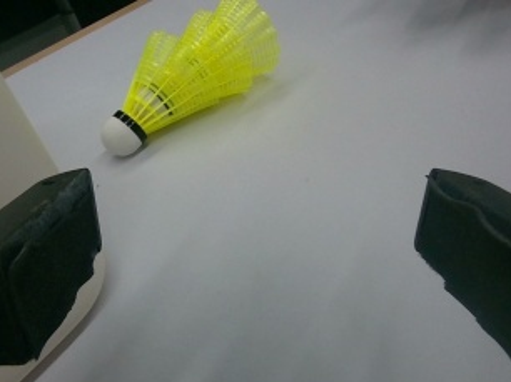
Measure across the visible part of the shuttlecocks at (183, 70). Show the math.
Actual size ≈ 12.2 cm
Opposite edges: (125, 102), (271, 22)
Size in the image = √((271 - 125)² + (102 - 22)²) = 166 px
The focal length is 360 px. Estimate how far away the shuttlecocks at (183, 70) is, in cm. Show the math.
Depth = focal length × actual size / size in the image = 360 × 12.2 / 166 = 26.5 cm
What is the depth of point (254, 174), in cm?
21.3
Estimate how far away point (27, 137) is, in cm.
13.5
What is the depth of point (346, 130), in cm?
23.0
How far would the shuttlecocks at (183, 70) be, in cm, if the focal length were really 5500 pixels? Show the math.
Depth = focal length × actual size / size in the image = 5500 × 12.2 / 166 = 404.2 cm
